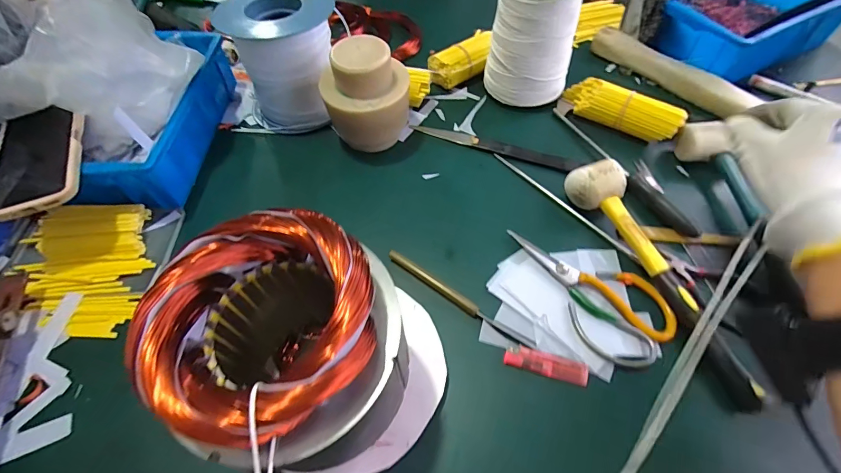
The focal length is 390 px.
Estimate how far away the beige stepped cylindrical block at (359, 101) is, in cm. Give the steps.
Edges: (366, 34), (366, 152)
Physical span parallel to the image plane ≈ 15.2 cm
Span in pixels = 152 − 34 = 118 px
Depth = focal length × physical span / span in pixels = 390 × 15.2 / 118 = 50.2 cm
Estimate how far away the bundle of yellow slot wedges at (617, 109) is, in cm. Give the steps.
Edges: (565, 90), (678, 130)
Physical span parallel to the image plane ≈ 16.3 cm
Span in pixels = √((678 − 565)² + (130 − 90)²) = 120 px
Depth = focal length × physical span / span in pixels = 390 × 16.3 / 120 = 53.0 cm
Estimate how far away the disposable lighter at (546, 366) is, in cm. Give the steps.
Edges: (504, 352), (588, 376)
Physical span parallel to the image plane ≈ 8.4 cm
Span in pixels = √((588 − 504)² + (376 − 352)²) = 87 px
Depth = focal length × physical span / span in pixels = 390 × 8.4 / 87 = 37.7 cm
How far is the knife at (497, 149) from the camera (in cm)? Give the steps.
Edges: (412, 126), (574, 168)
Physical span parallel to the image plane ≈ 22.9 cm
Span in pixels = √((574 − 412)² + (168 − 126)²) = 167 px
Depth = focal length × physical span / span in pixels = 390 × 22.9 / 167 = 53.5 cm
